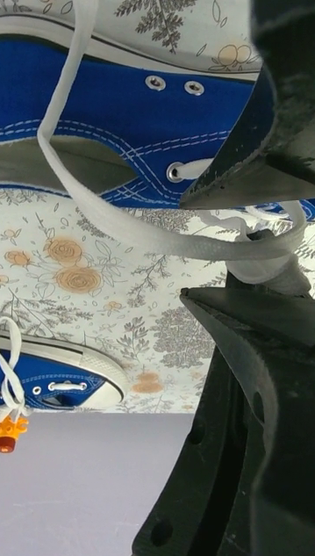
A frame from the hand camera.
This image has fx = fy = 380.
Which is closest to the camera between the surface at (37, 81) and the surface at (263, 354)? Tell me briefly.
The surface at (263, 354) is nearer the lens.
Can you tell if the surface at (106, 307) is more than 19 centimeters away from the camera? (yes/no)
yes
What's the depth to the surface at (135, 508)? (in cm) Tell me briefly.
Maybe 66.6 centimeters.
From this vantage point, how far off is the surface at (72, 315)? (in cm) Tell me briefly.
38.0 centimeters, roughly.
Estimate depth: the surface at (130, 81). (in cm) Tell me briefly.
Its depth is about 15.0 centimeters.
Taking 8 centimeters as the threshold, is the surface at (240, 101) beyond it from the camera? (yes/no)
yes
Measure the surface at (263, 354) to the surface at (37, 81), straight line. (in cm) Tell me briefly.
About 13.0 centimeters.
